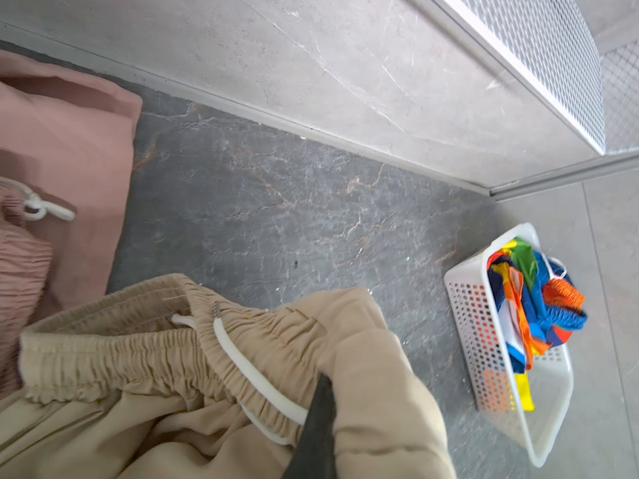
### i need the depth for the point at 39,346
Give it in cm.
Approximately 16.8 cm.

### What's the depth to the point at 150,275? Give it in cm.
The depth is 29.5 cm.

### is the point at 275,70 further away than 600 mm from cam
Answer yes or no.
no

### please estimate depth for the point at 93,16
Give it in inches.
The point at 93,16 sits about 10.4 in away.

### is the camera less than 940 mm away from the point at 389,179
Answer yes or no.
yes

